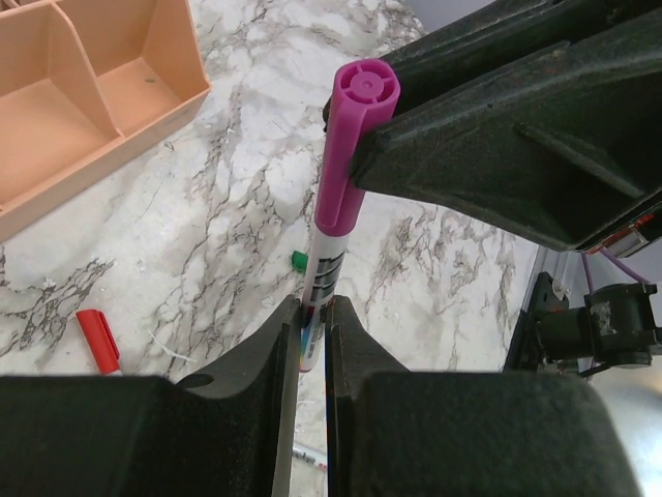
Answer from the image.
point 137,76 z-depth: 12 in.
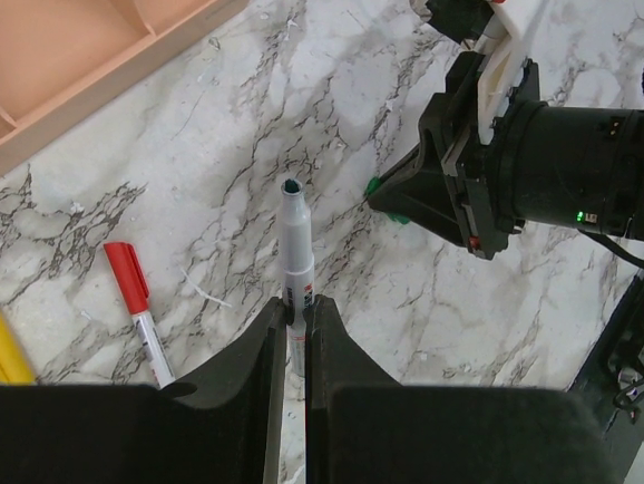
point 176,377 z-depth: 10 in.
